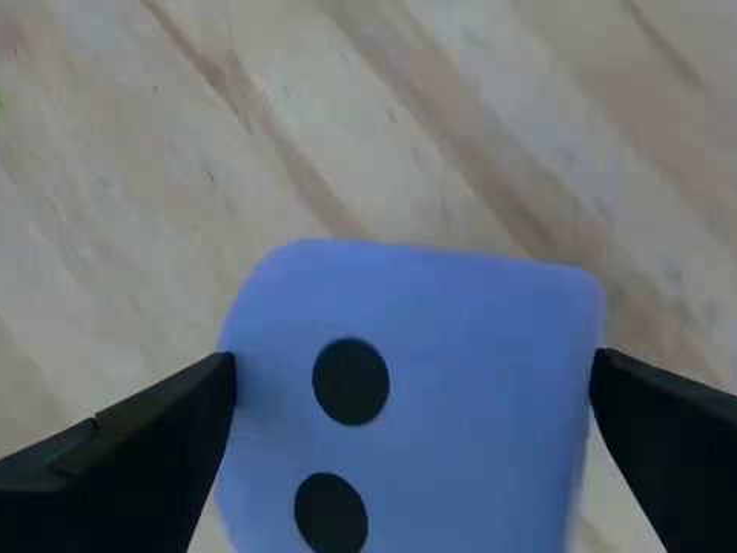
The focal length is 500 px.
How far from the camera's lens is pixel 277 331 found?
0.100m

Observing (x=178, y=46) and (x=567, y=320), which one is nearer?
(x=567, y=320)

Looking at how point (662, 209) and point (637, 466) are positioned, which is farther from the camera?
point (662, 209)

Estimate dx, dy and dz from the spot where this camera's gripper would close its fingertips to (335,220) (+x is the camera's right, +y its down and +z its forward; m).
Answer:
(-0.020, -0.039, 0.055)

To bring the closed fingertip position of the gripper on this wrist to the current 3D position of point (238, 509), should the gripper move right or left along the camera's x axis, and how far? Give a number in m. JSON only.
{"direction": "left", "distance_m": 0.036}

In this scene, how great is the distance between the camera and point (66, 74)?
170 millimetres

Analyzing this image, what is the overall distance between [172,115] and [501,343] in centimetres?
13.6

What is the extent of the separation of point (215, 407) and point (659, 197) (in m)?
0.138

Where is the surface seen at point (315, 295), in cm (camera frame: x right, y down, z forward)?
(-1.1, 0.4, 9.9)

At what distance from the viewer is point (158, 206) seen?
0.172 m

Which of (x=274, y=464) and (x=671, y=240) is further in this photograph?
(x=671, y=240)

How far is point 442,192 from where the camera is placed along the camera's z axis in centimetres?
15.8

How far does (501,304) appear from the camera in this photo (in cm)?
8.9

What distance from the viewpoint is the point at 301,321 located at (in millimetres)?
99

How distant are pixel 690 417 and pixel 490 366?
1.23 inches

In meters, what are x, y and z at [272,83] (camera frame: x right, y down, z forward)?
(-0.031, -0.062, 0.161)

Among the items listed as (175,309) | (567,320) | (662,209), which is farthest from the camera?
(175,309)

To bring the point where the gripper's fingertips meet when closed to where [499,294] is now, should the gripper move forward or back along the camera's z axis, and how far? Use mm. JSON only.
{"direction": "back", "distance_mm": 19}

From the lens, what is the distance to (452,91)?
0.505ft

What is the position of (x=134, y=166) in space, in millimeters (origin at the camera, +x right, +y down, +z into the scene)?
(-81, -38, 171)

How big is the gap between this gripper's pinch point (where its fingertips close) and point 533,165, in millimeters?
82

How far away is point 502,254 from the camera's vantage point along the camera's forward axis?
6.23 inches

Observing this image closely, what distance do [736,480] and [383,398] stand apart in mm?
54

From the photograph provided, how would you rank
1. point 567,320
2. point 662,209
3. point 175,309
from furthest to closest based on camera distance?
1. point 175,309
2. point 662,209
3. point 567,320

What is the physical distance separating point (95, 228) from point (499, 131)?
14.2 cm

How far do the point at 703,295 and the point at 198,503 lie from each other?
0.498 ft

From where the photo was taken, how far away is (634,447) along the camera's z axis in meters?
0.091
